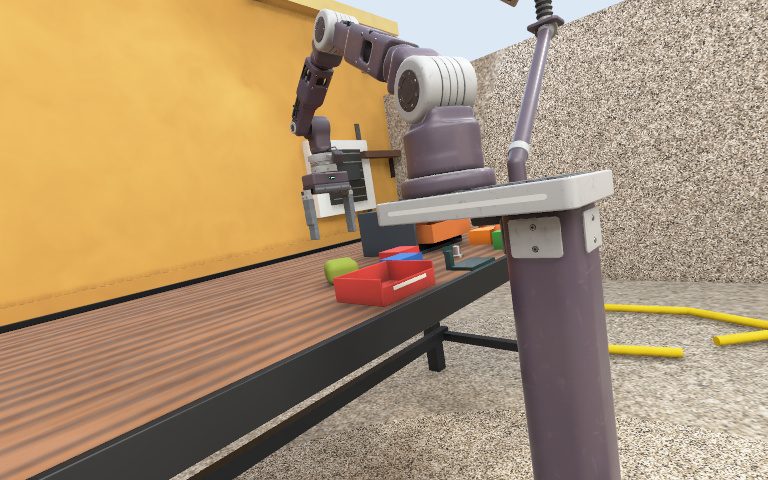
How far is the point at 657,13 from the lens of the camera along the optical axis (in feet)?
9.46

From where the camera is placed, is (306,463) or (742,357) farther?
(742,357)

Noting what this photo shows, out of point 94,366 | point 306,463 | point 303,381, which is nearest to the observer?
point 303,381

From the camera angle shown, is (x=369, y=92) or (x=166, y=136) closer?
(x=166, y=136)

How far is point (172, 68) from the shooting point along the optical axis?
297.5cm

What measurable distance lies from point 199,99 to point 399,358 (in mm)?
2617

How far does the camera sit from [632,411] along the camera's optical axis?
5.172ft

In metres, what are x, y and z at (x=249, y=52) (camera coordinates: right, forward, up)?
(-1.179, 3.449, 1.644)

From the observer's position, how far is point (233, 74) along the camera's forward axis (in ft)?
10.93

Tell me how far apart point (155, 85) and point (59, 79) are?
56.2cm

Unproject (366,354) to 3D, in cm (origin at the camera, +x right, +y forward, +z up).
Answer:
(-2.7, 61.4, -17.9)

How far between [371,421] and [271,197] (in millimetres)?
2340

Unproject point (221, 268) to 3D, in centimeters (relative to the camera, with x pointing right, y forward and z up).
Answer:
(-130.0, 314.7, -22.8)

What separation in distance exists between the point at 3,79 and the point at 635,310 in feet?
13.47

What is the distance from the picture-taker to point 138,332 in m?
0.78

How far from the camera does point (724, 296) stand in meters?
2.64

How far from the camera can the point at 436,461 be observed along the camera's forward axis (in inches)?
57.48

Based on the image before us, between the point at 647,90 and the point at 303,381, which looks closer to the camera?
the point at 303,381

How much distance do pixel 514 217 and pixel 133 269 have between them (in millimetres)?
2979

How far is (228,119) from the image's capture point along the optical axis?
3.28m

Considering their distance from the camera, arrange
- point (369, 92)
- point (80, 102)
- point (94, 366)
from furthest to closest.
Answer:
point (369, 92), point (80, 102), point (94, 366)

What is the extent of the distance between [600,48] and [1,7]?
13.345 feet

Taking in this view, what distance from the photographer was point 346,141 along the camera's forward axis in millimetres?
4113
